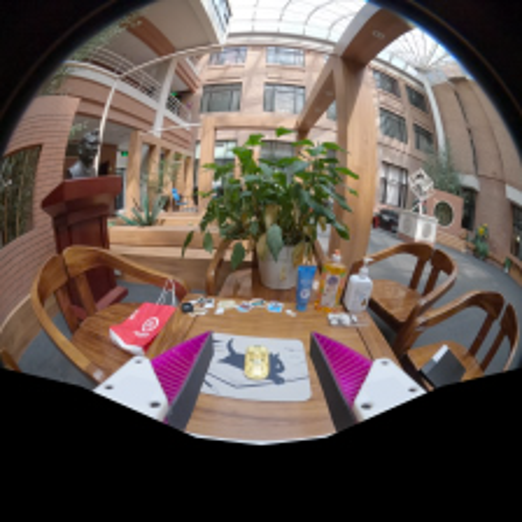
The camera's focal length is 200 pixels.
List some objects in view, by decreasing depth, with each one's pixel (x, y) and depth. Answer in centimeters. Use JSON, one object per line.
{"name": "wooden chair", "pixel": [243, 283], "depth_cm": 122.2}
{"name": "wooden chair", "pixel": [392, 301], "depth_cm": 104.4}
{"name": "small sticker", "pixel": [276, 306], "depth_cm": 70.3}
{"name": "blue tube", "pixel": [306, 273], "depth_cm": 64.4}
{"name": "white pump bottle", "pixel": [360, 287], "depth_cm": 63.7}
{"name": "red paper bag", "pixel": [136, 334], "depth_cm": 63.4}
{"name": "orange liquid bottle", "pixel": [334, 273], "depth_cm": 62.7}

